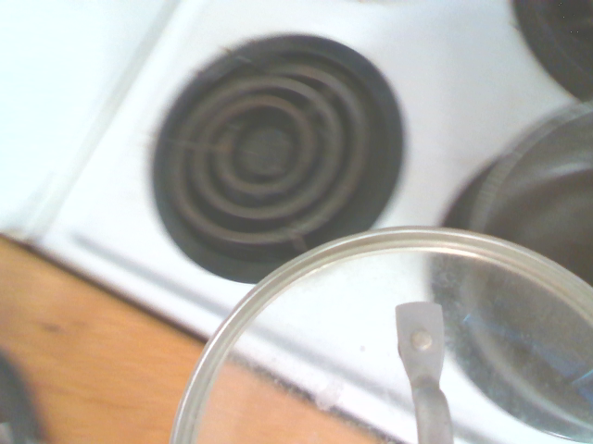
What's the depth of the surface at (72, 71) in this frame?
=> 0.434 m
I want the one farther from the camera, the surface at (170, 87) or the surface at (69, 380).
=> the surface at (170, 87)
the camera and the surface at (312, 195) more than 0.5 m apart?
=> no
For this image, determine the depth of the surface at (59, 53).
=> 0.440 m
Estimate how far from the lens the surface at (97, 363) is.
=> 0.362 m
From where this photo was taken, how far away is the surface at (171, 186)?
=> 0.389 m
